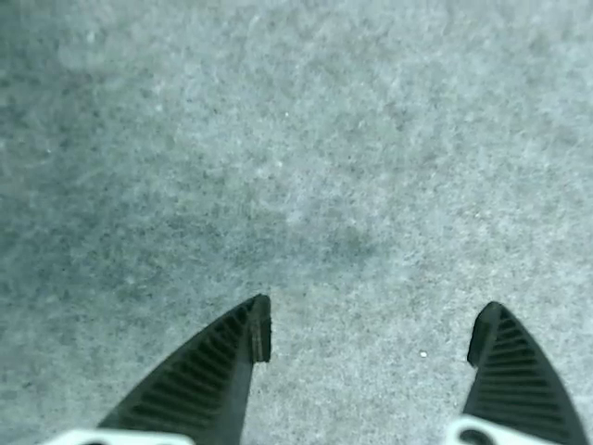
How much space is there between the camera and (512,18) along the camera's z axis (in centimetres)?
15.3

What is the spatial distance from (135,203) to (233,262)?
40 mm

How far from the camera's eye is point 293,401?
0.508 feet

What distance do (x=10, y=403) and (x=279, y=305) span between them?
10.3cm

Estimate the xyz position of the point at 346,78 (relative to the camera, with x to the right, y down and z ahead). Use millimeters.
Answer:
(14, -52, 150)

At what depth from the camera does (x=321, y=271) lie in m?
0.152

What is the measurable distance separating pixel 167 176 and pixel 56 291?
0.056 meters

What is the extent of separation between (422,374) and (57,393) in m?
0.133

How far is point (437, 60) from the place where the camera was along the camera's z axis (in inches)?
5.99

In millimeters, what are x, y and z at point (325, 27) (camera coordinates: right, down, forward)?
(7, -70, 149)

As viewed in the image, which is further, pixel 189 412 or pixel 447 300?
pixel 447 300

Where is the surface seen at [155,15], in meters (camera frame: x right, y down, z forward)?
(-0.053, -0.072, 0.145)

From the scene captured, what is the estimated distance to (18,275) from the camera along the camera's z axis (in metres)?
0.146

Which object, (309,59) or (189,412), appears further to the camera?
(309,59)

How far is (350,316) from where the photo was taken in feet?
0.508

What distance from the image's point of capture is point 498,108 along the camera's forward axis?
0.154 m

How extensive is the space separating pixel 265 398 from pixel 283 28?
134 millimetres

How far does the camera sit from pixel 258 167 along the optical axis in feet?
0.487

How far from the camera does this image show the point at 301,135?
5.87 inches

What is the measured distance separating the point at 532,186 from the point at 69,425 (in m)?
0.191

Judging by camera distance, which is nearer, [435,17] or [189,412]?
[189,412]
